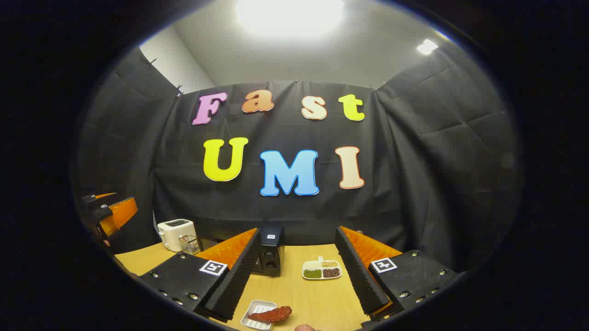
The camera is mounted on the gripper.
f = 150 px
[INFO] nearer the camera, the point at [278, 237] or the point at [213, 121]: The point at [278, 237].
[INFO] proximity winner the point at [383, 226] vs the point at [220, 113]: The point at [383, 226].
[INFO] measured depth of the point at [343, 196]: 82.5cm.
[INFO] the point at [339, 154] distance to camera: 88.5cm.
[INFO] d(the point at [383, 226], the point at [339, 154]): 61.1cm.
